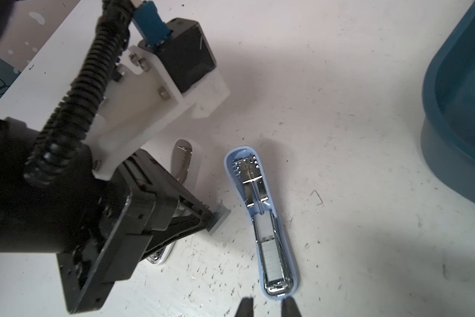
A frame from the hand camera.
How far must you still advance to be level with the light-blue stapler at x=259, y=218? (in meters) That'd be 0.095 m.
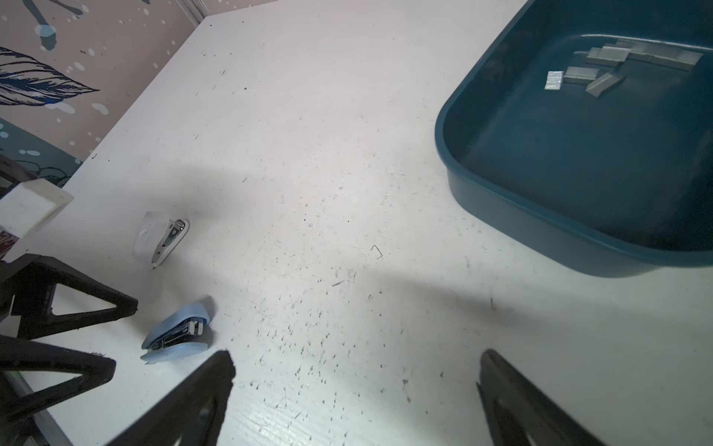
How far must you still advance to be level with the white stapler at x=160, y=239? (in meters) That'd be 0.188 m.
